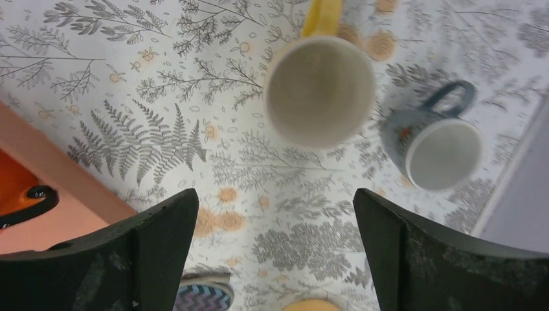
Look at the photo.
Tell me how far into the scene pixel (438,172) sits, measured from the camera. Give it in cm. Roughly is fine.

It's 27 cm away.

How far off is the yellow mug at (320,91) from the grey-blue mug at (440,146)? Give it in cm. Roughly is fine.

My estimate is 13 cm.

How far is the yellow mug at (320,91) from me, looking through this camera? Give it in cm. Roughly is fine.

Somewhere near 29 cm.

How far does pixel (438,172) sit from pixel (213,297)? Give it in cm. Roughly is fine.

~32 cm

How far apart are pixel (502,130) and pixel (318,208) in real space, point to point? Give it in cm. Roughly is fine.

It's about 24 cm.

Of pixel (58,225) and pixel (2,142), is the latter farther from the camera? True or false?

false

camera to the grey-blue mug at (440,146) distance pls
Give it in cm. Roughly is fine.

About 28 cm from the camera.

